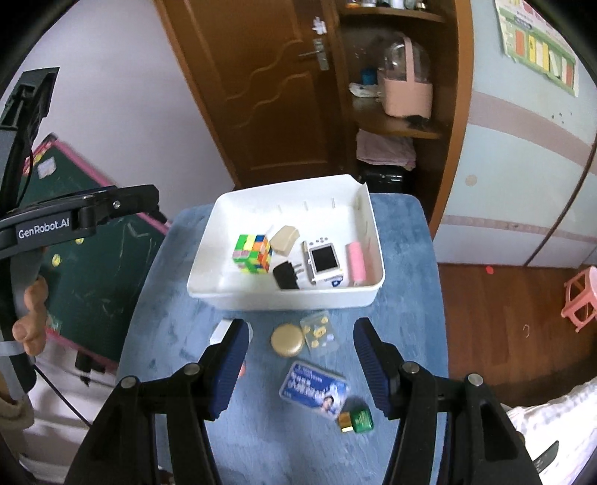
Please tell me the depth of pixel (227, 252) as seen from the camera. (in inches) Around 18.9 inches.
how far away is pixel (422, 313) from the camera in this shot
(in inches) Around 13.0 inches.
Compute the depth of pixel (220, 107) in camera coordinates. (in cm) Around 109.9 centimeters.
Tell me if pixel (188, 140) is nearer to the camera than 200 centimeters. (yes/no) Yes.
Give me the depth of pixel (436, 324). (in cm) Around 31.4 centimeters.
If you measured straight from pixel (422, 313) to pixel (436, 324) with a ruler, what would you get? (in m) Around 0.032 meters.
